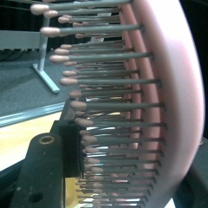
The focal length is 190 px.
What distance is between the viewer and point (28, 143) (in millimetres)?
399

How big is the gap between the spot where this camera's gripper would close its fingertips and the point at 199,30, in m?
1.204

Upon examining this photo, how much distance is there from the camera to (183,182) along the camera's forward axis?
67 mm

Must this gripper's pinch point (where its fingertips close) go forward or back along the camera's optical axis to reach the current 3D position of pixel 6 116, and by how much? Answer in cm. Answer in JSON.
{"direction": "forward", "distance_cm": 112.6}

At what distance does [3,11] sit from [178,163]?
1.807 meters

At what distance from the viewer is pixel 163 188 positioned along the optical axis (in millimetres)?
70

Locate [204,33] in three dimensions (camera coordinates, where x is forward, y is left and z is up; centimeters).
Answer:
(108.2, -55.7, 39.4)

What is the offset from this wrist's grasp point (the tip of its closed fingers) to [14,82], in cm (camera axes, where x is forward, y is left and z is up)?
(144.8, 77.0, 18.9)

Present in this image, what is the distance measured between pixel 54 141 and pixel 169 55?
5.1cm

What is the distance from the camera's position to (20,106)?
4.438 feet

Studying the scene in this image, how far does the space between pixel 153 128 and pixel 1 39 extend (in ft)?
5.559

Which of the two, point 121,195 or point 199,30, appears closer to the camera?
point 121,195

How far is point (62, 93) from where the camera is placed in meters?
1.654

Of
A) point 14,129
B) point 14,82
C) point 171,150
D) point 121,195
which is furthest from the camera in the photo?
point 14,82

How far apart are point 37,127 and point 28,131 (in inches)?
0.97

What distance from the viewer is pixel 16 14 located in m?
1.535

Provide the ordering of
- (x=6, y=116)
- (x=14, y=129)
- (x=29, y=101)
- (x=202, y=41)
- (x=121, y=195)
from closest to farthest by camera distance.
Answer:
(x=121, y=195), (x=14, y=129), (x=202, y=41), (x=6, y=116), (x=29, y=101)

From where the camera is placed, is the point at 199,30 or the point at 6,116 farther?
the point at 6,116

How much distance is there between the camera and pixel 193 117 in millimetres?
54

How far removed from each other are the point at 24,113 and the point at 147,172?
137.9cm

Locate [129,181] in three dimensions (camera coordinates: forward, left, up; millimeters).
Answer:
(76, -10, -31)

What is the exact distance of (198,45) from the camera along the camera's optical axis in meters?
1.122

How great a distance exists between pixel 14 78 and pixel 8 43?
0.302 metres

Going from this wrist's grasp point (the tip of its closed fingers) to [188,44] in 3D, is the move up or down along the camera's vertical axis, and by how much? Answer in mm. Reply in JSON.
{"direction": "up", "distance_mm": 23}

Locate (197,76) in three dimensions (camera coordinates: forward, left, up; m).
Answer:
(0.051, -0.024, 0.007)

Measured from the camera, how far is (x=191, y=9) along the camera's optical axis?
44.33 inches
